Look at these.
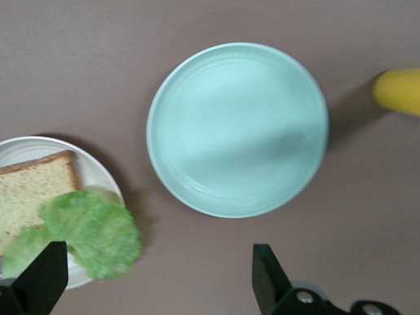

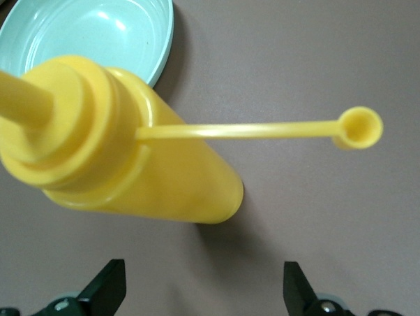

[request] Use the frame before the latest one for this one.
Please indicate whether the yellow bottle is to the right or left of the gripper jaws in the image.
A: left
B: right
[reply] B
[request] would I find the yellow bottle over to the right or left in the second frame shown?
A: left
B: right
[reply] A
